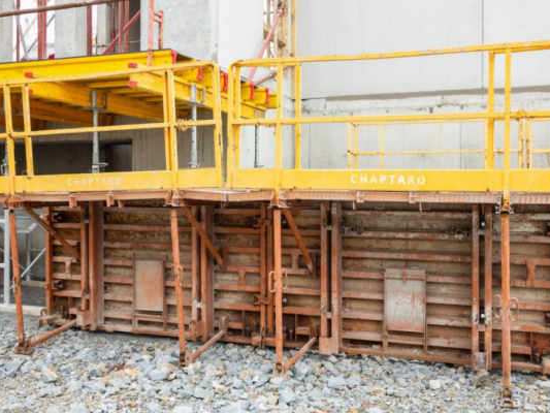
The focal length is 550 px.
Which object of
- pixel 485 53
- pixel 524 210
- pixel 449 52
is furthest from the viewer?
pixel 485 53

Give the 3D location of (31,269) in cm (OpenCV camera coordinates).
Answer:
(-559, 146, 1280)

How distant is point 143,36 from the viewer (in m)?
10.1

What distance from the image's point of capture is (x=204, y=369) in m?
6.84

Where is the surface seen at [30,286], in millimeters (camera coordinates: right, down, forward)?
(-5318, 1740, 12131)

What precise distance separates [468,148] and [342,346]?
6.60m

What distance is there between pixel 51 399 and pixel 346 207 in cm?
416

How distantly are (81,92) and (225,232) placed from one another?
289 centimetres

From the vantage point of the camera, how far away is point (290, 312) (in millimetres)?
7435

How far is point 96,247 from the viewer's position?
839 cm

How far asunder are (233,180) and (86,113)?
501cm

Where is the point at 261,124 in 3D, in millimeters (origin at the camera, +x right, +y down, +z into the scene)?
(-155, -954, 6412)

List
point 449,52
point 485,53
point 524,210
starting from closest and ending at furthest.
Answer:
1. point 449,52
2. point 524,210
3. point 485,53

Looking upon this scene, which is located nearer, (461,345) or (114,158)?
(461,345)

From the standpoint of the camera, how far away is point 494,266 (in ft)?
22.1

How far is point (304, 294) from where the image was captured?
740 cm

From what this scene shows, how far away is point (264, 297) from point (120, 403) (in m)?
2.34

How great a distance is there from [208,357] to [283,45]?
787cm

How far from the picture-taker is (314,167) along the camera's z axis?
42.2ft

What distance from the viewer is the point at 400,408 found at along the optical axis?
569 cm

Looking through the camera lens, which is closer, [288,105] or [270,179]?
[270,179]

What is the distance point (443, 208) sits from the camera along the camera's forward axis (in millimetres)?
6894
